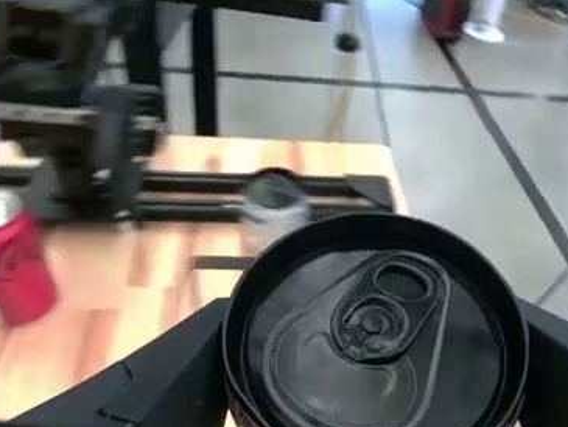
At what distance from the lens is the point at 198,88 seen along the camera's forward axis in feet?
4.481

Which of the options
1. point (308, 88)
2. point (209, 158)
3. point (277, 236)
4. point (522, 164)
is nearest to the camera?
point (277, 236)

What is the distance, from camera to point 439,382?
3.40 inches

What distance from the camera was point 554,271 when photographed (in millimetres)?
1784

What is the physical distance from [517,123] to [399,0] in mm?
1759

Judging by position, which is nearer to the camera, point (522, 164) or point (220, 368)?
point (220, 368)

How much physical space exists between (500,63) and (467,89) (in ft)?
1.794

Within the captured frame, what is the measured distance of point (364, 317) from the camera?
9.5 centimetres

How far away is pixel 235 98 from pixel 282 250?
100.65 inches

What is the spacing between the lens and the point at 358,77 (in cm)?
287.0

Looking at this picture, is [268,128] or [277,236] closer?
[277,236]

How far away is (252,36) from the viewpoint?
123.75 inches

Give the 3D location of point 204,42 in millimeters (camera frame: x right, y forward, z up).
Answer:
(-195, 1291, 425)

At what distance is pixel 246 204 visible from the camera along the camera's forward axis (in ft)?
1.395

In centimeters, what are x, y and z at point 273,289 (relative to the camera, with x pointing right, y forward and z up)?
(-0.2, 10.3, -1.6)

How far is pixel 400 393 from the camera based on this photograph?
86 mm

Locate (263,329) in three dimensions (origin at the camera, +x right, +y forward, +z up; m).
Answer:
(-0.004, 0.097, -0.022)

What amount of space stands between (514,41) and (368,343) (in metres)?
4.010

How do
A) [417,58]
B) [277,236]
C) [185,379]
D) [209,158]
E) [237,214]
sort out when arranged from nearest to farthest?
[185,379], [277,236], [237,214], [209,158], [417,58]

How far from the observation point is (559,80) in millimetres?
3068

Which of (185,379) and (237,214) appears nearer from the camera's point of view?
(185,379)

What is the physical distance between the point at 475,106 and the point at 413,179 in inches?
33.92

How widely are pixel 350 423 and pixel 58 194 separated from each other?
600 millimetres
